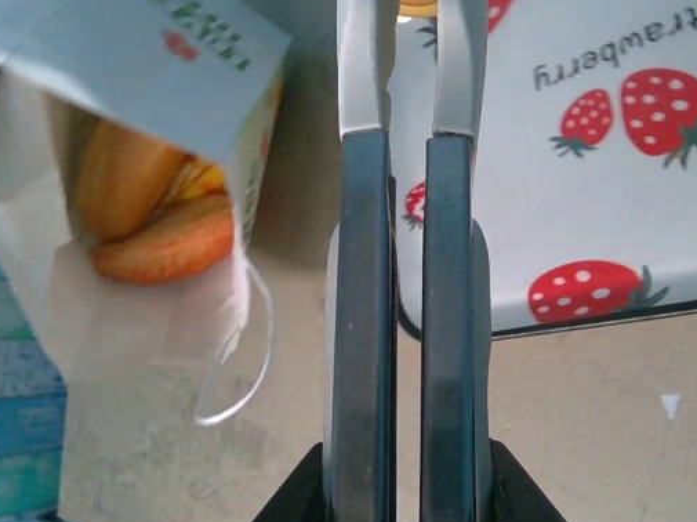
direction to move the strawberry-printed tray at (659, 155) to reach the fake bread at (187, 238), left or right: left
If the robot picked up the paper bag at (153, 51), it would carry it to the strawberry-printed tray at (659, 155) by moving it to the right in the frame.
